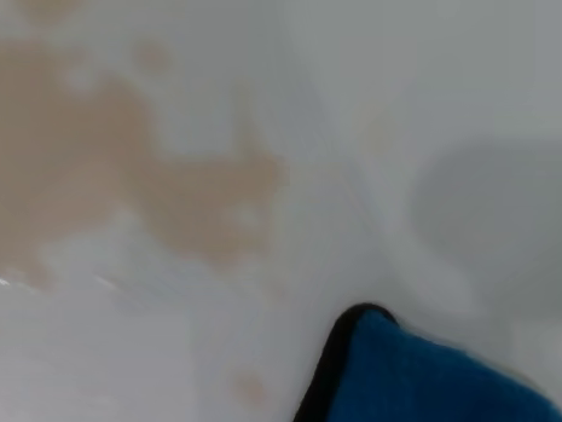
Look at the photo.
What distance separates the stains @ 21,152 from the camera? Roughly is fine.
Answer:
19 cm
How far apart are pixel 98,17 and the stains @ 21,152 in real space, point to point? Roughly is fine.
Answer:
4 cm
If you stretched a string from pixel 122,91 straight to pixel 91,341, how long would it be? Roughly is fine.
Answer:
7 cm
